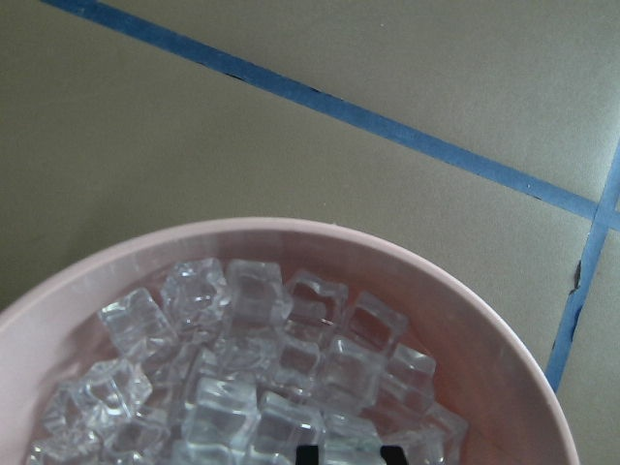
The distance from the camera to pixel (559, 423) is 13.8 cm.
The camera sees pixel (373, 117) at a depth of 22.9 cm.
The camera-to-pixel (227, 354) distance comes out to 17.0 cm.
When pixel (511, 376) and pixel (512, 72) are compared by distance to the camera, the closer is pixel (511, 376).
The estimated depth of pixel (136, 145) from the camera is 21.4 cm.
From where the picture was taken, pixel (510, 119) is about 23.9 cm away.
